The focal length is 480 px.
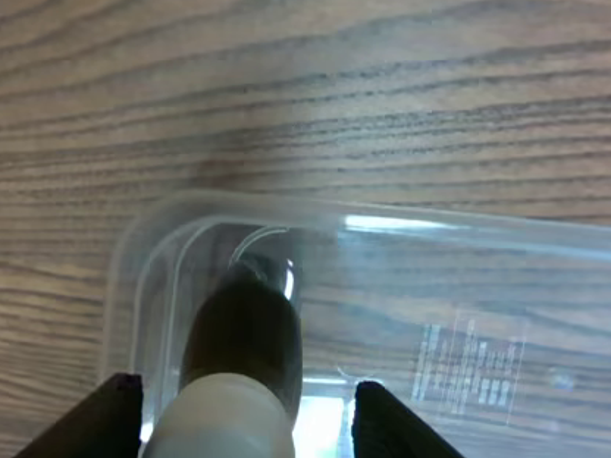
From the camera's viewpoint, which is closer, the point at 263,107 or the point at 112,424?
the point at 112,424

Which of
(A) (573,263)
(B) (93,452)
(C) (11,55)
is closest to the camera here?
(B) (93,452)

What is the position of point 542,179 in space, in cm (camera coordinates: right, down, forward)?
(9.3, -2.0, 20.2)

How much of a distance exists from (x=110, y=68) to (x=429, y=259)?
15.1 centimetres

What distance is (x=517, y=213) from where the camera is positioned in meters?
0.203

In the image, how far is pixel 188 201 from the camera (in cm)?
19.3

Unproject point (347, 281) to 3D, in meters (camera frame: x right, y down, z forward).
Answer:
(0.017, 0.022, 0.201)

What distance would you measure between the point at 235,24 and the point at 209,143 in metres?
0.048

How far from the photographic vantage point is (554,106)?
19.9cm

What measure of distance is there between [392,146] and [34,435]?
201 mm

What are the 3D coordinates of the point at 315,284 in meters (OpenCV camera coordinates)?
(0.003, 0.023, 0.201)

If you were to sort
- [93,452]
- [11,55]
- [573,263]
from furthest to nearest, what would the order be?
[573,263] → [11,55] → [93,452]

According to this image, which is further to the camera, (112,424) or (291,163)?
(291,163)

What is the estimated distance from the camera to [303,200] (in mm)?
196

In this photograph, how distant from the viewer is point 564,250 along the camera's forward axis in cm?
20.6

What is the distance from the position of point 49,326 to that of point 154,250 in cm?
5.9

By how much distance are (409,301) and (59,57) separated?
175 millimetres

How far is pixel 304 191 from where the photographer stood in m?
0.196

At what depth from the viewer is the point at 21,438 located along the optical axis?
19.9 cm

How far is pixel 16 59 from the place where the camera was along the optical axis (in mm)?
181

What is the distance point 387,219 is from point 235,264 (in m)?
0.065

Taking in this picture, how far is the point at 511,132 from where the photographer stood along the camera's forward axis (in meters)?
0.199
